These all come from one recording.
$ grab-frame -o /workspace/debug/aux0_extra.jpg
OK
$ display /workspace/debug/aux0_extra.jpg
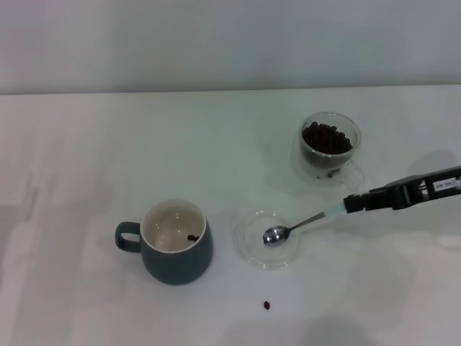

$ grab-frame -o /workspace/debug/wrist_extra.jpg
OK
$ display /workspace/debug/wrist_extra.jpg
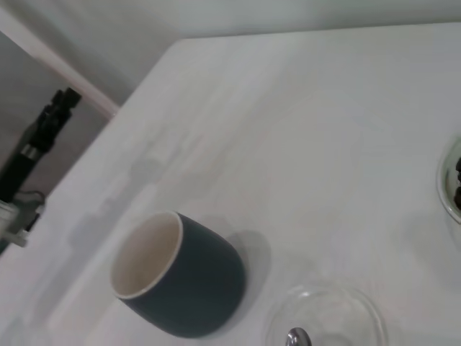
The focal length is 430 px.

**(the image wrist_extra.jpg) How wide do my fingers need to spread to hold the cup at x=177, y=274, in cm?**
11

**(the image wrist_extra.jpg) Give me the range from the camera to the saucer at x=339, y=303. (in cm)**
31

